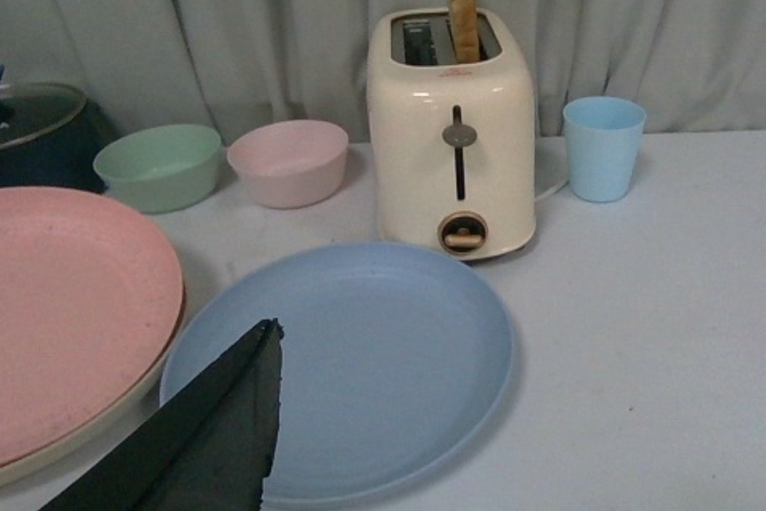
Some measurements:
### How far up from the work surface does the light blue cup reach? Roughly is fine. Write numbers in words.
three inches

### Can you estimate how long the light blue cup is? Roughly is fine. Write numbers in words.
four inches

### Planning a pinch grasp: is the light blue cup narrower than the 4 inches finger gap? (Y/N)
Y

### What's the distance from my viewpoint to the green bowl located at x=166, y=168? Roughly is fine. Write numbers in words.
twenty-seven inches

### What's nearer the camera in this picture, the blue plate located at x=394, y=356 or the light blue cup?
the blue plate

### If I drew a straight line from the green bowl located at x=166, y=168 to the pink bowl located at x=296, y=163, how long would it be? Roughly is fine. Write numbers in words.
five inches

